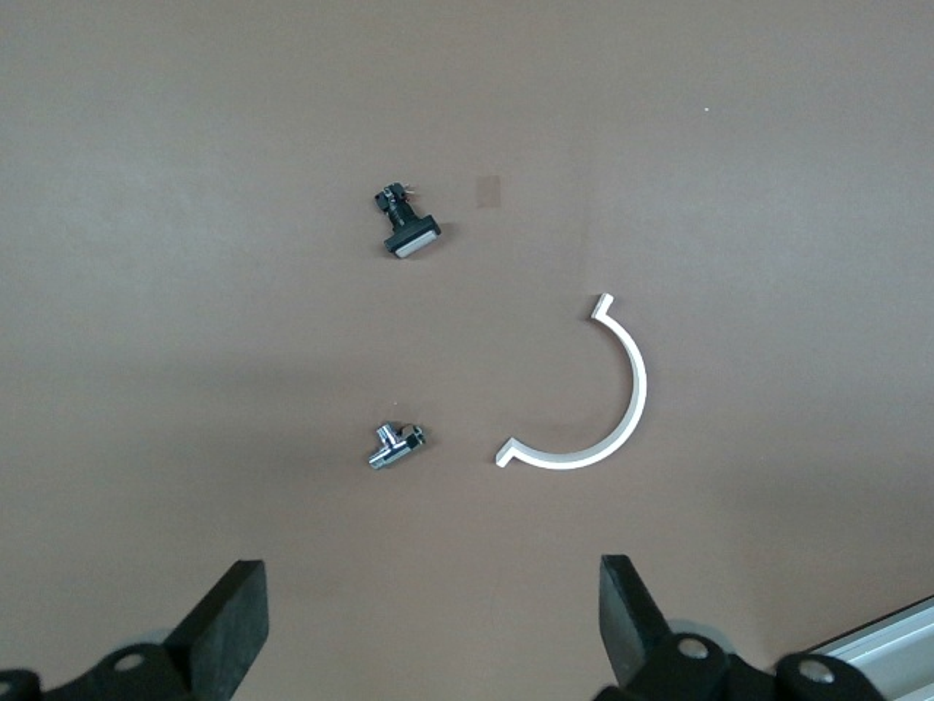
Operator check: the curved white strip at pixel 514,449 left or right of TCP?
right

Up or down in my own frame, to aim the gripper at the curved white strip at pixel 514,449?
down

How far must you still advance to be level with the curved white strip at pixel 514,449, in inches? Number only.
15.3

